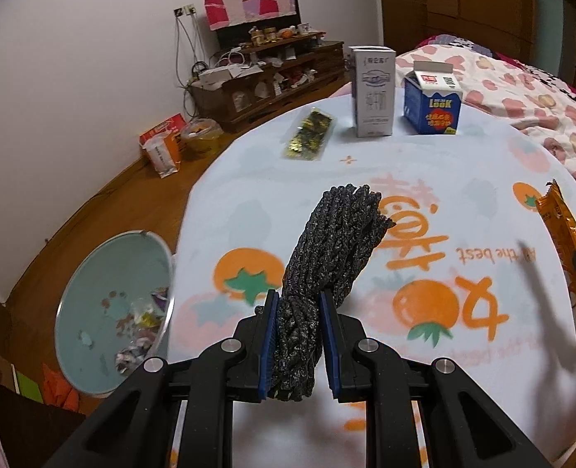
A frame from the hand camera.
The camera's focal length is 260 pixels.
Q: camera to the squat blue gable-top carton at pixel (433, 104) distance pls
Use mm. Digits only.
A: 291
Q: How far off is the round pale green trash bin at pixel (91, 294) from whoever took this picture? Use mm. Digits only.
A: 303
Q: I want to know how far point (308, 418) is from the camera. Use mm. Digits only.
A: 134
Q: For the log: distance between the round pale green trash bin at pixel (91, 294) and the squat blue gable-top carton at pixel (433, 104)? Use mm. Digits only.
A: 587
Q: Straight-line distance, point (308, 418) to point (369, 350)? Use mm. Digits only.
A: 102
Q: Estimate how far from the lens point (86, 263) is. Use mm. Digits only.
A: 289
